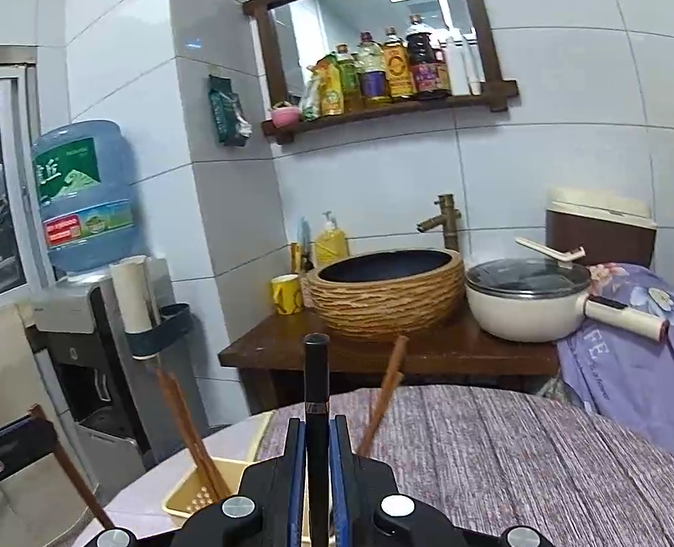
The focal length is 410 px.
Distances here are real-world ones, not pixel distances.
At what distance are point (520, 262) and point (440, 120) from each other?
49.3 centimetres

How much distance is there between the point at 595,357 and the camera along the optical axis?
669 millimetres

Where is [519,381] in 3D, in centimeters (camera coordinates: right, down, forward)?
(38.0, 21.2, 76.0)

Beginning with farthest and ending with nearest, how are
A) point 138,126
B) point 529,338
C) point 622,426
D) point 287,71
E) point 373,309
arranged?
point 287,71, point 138,126, point 373,309, point 529,338, point 622,426

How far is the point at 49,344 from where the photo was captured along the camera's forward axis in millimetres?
937

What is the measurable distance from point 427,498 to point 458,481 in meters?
0.047

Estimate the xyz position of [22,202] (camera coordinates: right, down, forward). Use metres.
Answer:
(-0.943, -0.250, 0.955)

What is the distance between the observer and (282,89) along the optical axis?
48.73 inches

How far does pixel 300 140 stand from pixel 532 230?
2.528 feet

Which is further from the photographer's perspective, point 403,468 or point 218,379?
point 218,379

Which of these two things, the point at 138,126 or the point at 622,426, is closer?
the point at 622,426

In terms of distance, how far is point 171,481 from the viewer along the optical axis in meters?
0.499

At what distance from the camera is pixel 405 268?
3.695ft

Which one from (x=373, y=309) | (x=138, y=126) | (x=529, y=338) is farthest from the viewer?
(x=138, y=126)

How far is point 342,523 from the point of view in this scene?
71 mm

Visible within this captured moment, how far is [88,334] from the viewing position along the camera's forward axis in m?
0.850

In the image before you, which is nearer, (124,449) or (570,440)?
(570,440)

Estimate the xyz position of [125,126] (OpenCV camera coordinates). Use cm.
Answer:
(-59.5, -44.2, 100.7)

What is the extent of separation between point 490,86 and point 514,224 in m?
0.407

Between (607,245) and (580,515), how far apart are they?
693mm

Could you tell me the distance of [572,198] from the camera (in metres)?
0.861

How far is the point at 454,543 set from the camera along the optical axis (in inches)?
2.44

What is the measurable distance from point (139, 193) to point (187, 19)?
0.527 m
